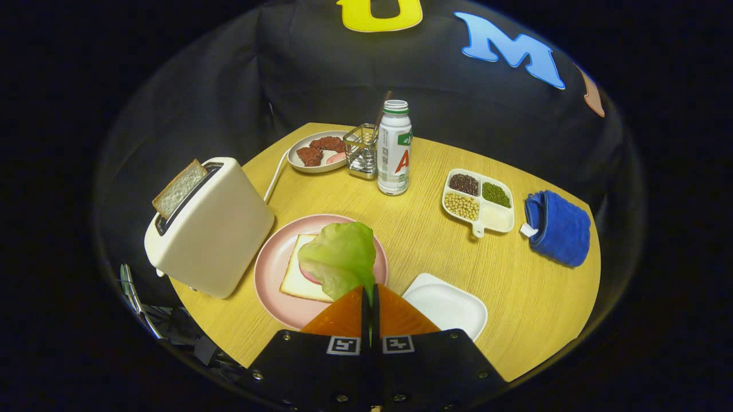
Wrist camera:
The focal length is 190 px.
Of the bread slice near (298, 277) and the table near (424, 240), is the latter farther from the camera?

yes

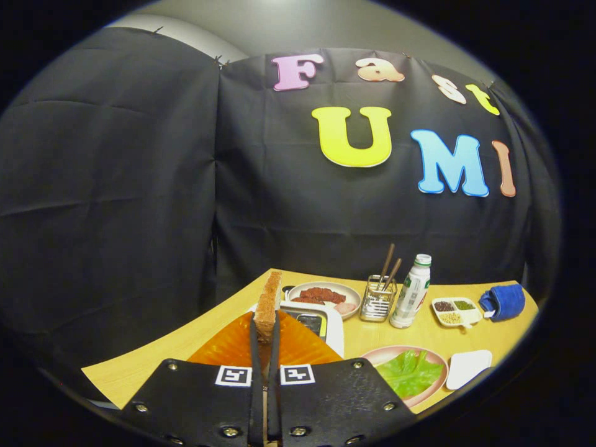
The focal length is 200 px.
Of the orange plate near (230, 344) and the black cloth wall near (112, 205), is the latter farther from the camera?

yes

